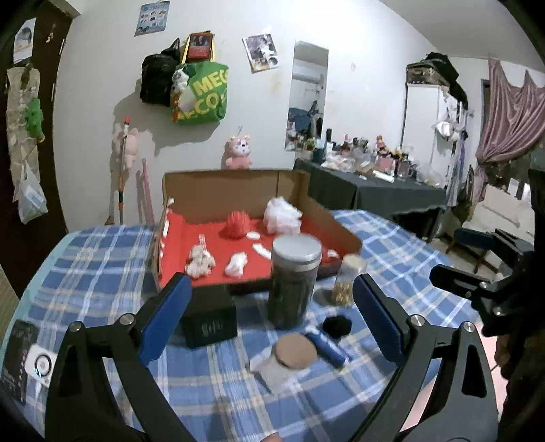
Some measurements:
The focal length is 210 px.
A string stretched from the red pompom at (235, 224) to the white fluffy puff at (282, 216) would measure 4.4 inches.
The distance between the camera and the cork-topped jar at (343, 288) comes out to 11.8 inches.
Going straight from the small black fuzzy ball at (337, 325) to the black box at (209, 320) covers 6.5 inches.
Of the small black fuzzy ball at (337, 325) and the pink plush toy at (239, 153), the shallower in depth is the small black fuzzy ball.
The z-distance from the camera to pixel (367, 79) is 55.5 inches.
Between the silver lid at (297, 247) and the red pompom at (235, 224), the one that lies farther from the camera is the red pompom.
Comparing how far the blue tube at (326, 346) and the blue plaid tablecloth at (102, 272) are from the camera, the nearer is the blue tube.
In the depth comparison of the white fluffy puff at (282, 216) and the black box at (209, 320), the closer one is the black box.
